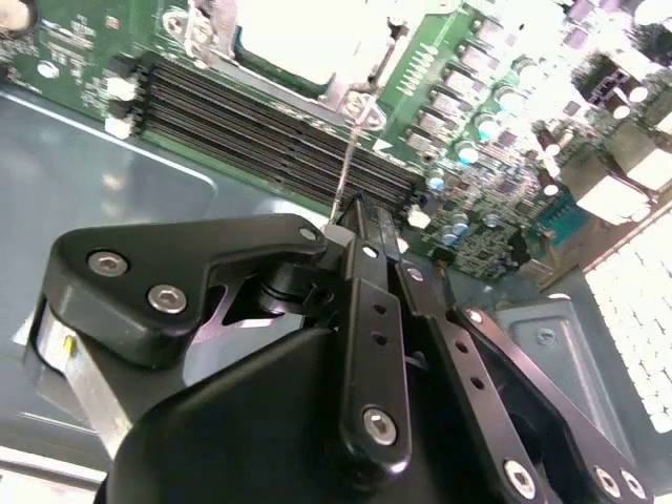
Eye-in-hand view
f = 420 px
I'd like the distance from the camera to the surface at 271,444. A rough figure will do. The depth is 63 millimeters.
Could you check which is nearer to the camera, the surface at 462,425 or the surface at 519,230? I'd say the surface at 462,425.
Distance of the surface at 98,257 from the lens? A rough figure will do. Roughly 74 millimeters from the viewpoint.
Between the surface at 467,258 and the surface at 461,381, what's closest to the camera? The surface at 461,381 is in front.
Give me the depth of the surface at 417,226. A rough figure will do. Somewhere near 211 millimeters.
